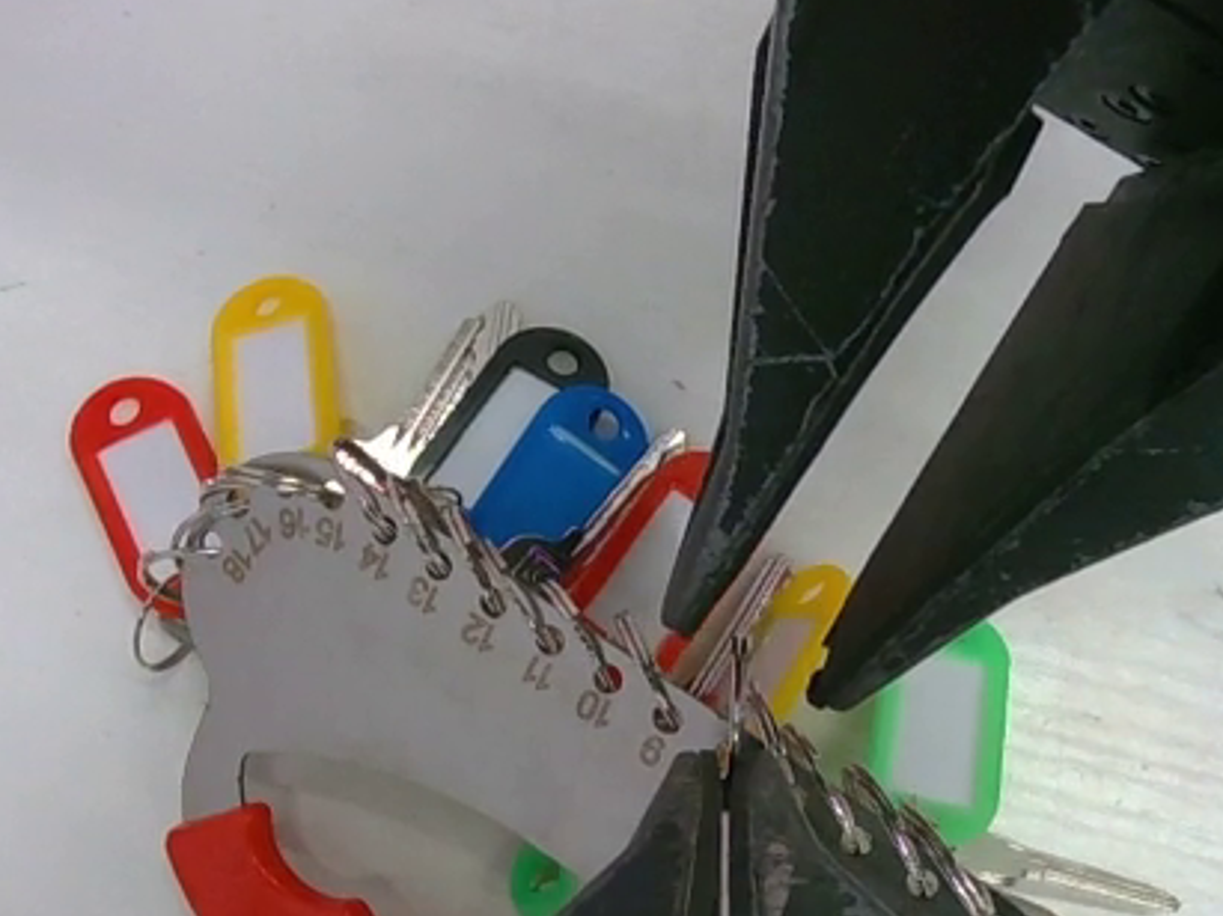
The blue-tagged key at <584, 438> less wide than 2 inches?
yes
